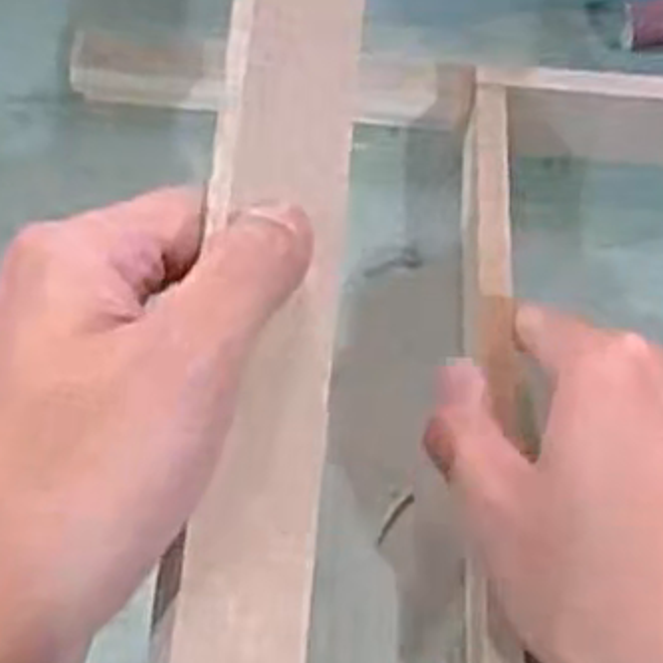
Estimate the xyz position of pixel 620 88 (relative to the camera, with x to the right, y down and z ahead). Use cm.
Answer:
(9.0, -7.6, 41.4)

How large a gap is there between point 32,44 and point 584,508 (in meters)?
0.26

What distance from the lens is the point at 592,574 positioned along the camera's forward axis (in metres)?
0.28

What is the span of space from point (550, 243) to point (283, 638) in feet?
0.65

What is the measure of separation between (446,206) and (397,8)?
85mm

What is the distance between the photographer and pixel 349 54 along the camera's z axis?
1.063 ft

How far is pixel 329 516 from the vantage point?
370 millimetres

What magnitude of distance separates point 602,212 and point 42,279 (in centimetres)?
23.3

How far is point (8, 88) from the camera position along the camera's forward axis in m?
0.43

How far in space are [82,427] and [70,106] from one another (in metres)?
0.22

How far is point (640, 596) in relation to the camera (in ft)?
0.91

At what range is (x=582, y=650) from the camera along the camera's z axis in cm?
28.2

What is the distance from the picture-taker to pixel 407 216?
42.3cm

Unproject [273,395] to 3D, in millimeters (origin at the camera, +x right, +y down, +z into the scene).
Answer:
(-12, 14, 280)

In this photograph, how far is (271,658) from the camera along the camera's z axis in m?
0.27

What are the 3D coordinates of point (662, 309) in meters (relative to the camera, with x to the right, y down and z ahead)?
(0.104, -0.007, 0.419)

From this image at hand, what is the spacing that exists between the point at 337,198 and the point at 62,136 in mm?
154

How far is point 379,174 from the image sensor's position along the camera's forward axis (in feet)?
1.41
